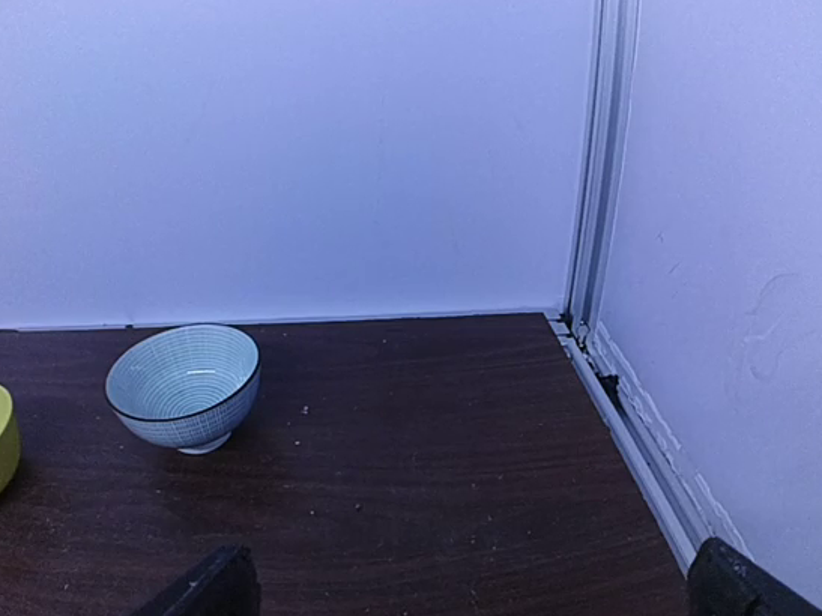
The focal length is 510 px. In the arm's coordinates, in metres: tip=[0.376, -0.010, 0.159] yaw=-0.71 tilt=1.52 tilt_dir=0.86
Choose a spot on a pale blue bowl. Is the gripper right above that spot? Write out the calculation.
Pale blue bowl: at (182, 385)
Where the gripper would land: below the picture
Gap right in the picture ~ -0.209 m
Gap up in the picture ~ 0.217 m
Picture right, in the arm's axes = (cos(yaw), sin(yaw)) = (cos(-0.71), sin(-0.71)) = (0.758, -0.652)
Picture up, in the arm's axes = (-sin(yaw), cos(yaw)) = (0.652, 0.758)
Move = gap right * picture right + gap up * picture up = -0.209 * (0.758, -0.652) + 0.217 * (0.652, 0.758) = (-0.017, 0.301) m
Goal = tip + move = (0.376, -0.010) + (-0.017, 0.301) = (0.359, 0.291) m
Distance to move = sqrt((-0.017)**2 + 0.301**2) = 0.301 m
Lined up (within 0.02 m)? 0.301 >= 0.02, so no
